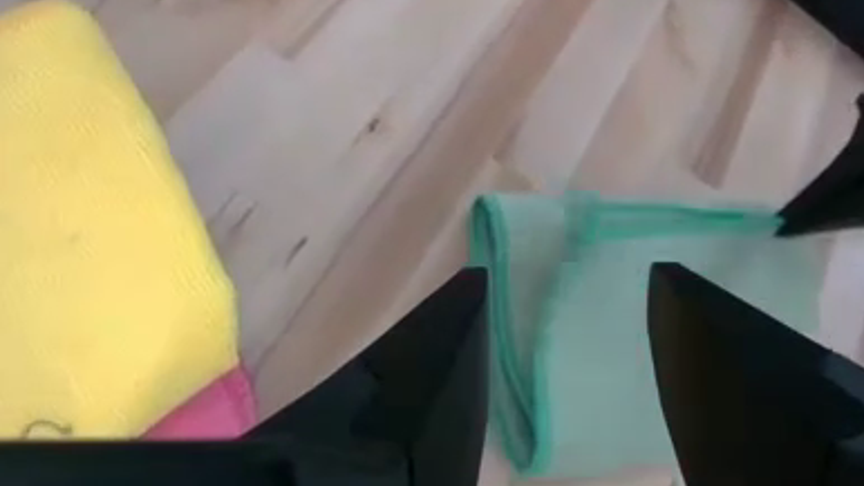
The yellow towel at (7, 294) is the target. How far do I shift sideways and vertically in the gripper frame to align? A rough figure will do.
left 14cm, then down 4cm
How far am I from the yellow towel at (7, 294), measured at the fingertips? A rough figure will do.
approx 16cm
